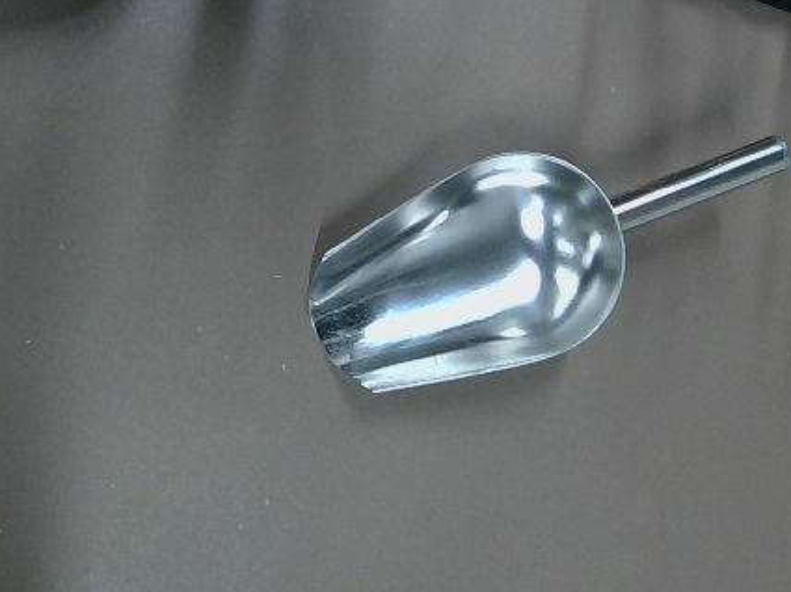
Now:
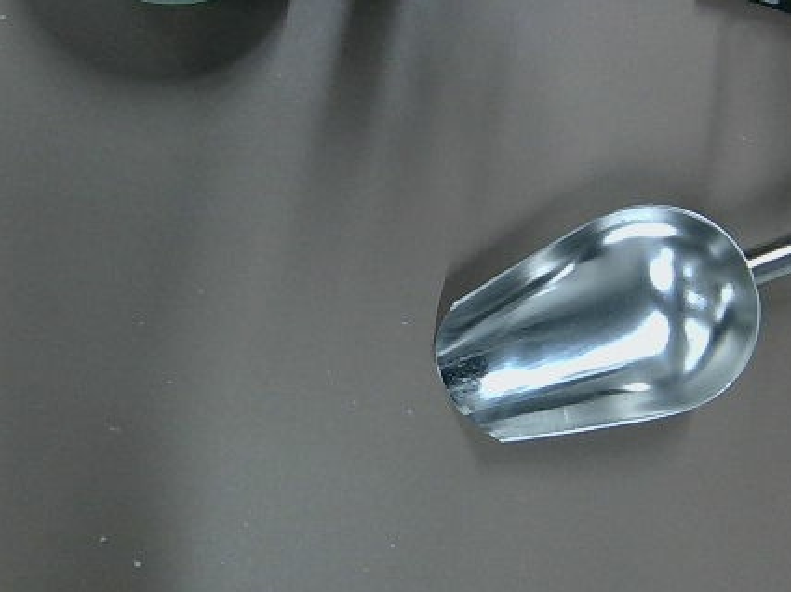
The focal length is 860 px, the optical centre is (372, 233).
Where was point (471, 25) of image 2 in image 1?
out of view
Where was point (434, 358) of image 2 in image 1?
[308, 310]
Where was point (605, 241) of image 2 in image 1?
[477, 188]
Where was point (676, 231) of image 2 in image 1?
[546, 180]
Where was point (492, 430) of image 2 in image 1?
[366, 381]
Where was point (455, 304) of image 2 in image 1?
[327, 254]
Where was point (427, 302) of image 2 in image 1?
[300, 254]
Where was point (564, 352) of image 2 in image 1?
[437, 301]
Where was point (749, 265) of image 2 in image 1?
[614, 211]
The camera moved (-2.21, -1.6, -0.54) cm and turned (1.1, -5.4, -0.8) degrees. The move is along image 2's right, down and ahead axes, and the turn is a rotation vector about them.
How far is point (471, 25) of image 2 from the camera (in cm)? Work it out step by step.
In image 1: out of view, so can't triangulate
Depth by eye ≈ 43.5 cm
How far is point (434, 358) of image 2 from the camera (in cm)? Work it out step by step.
In image 1: (308, 310)
Lens distortion: small
Corrected for the turn = (308, 310) rotated by (-1.1, 5.4, 0.8) degrees = (388, 326)
Disparity in x = 388 − 434 = -46 px
Pixels from centre = 388 − 372 = 16 px
Depth = (focal length × move right − pixels from centre × move ahead) ÷ disparity = (860 × (-2.21) − 16 × (-0.54)) ÷ (-46) = (-1900.6 − (-8.64)) ÷ (-46) = -1891.96 ÷ (-46) = 41.1 cm
